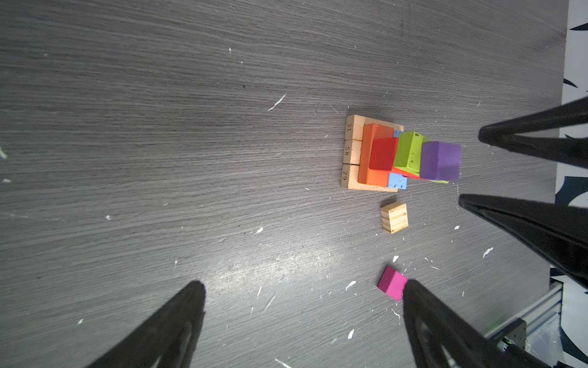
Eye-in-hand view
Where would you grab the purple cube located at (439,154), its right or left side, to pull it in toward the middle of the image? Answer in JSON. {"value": "left"}
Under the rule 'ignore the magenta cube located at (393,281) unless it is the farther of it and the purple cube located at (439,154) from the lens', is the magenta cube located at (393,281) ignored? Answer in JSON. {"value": "no"}
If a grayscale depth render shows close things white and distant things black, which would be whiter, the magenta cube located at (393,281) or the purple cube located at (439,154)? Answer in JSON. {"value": "the purple cube"}
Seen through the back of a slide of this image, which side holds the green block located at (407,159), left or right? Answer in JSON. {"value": "left"}
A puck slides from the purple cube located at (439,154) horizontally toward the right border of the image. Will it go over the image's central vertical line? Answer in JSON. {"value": "no"}
